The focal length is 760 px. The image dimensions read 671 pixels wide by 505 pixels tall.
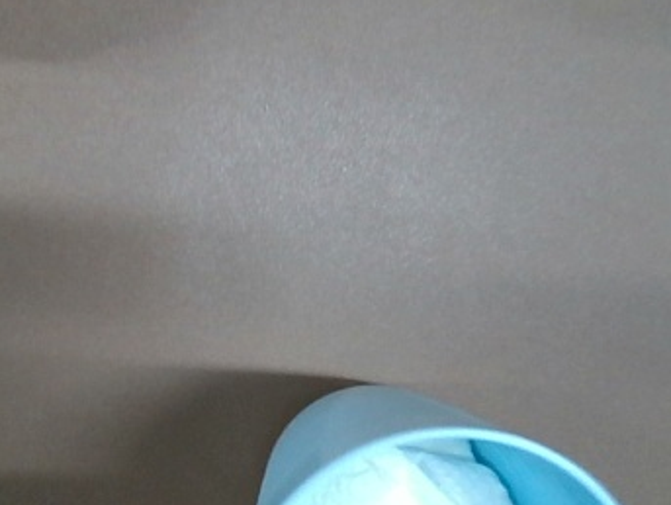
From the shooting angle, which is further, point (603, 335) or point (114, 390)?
point (603, 335)

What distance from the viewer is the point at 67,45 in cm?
17.9

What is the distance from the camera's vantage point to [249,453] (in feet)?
0.641

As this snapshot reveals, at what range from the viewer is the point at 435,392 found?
0.684 feet

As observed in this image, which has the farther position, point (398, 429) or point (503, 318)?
point (503, 318)

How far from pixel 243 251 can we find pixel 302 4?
6.4cm

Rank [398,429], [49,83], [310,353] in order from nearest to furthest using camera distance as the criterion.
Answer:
[398,429]
[49,83]
[310,353]

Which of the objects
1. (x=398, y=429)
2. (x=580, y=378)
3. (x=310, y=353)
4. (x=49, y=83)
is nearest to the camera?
(x=398, y=429)

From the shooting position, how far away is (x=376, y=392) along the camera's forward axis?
0.636 feet

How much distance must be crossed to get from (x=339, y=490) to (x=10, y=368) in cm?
8.6

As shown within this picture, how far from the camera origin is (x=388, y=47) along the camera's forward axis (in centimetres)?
19.9

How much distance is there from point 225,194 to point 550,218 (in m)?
0.091

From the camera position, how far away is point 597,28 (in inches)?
8.45

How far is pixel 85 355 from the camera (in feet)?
0.603

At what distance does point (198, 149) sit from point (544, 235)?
0.098 meters

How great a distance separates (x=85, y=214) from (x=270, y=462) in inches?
2.98

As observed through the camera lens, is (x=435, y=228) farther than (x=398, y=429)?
Yes

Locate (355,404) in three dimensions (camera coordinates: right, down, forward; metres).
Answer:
(0.005, 0.036, 0.181)

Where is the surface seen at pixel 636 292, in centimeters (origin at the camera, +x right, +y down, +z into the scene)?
(8.7, 1.2, 22.3)

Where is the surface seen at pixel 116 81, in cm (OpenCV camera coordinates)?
(-5.3, -4.1, 18.2)

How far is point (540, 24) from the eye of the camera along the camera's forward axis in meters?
0.210

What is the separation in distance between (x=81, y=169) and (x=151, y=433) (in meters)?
0.068

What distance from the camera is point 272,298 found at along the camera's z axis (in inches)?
7.69
